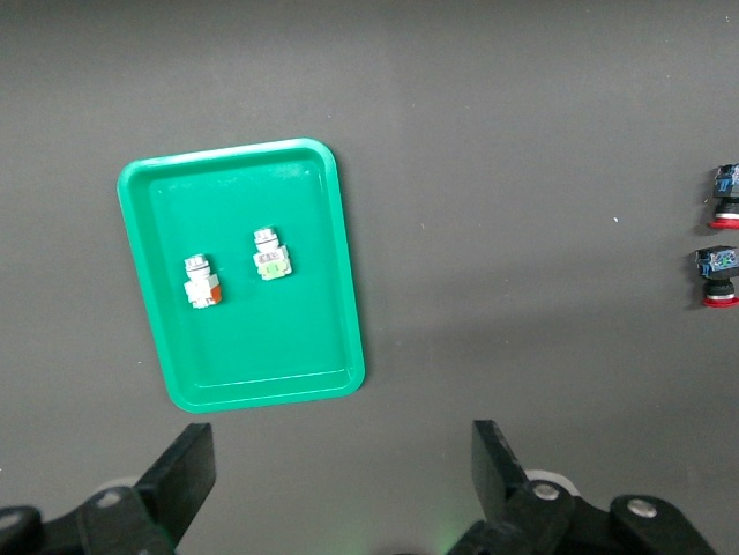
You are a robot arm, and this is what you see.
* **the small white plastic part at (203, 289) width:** 0.039 m.
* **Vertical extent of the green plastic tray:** 0.028 m.
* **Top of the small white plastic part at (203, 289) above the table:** 0.035 m.
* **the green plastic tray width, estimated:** 0.263 m.
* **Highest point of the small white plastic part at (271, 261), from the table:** 0.028 m.
